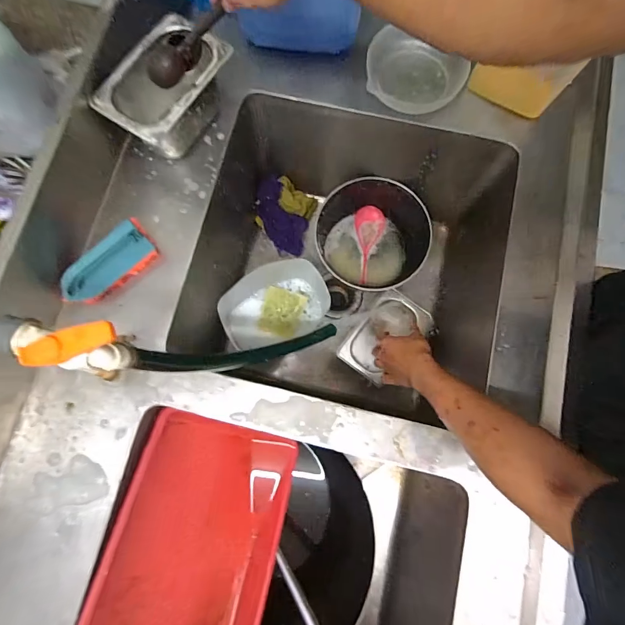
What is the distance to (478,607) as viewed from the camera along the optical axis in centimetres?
44.3

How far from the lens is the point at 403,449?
1.583 feet

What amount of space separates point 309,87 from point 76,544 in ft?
2.452

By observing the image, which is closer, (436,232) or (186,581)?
(186,581)

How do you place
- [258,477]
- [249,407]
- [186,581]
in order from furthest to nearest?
1. [258,477]
2. [186,581]
3. [249,407]

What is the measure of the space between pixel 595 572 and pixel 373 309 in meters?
0.528

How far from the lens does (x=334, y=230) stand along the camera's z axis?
0.867 m

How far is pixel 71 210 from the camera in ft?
2.128

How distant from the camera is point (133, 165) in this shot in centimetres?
55.8

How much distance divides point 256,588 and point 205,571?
90 millimetres

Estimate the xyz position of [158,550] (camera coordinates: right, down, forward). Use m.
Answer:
(-0.234, 0.362, 0.552)

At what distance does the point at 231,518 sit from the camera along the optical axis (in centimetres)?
62.7

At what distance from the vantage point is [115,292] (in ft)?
1.693

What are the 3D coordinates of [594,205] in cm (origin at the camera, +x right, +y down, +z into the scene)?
(40.8, -15.4, 52.5)

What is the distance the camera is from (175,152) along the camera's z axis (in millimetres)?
551

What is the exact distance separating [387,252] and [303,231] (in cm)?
20.3

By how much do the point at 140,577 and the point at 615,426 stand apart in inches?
25.54

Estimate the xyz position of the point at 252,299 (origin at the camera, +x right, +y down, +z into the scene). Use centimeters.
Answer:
(-12.3, -2.7, 74.3)

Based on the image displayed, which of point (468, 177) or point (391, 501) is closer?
point (468, 177)

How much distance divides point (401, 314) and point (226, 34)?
1.886ft

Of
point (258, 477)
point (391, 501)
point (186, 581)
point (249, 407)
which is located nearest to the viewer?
point (249, 407)

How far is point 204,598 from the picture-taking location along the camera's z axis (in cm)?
56.2
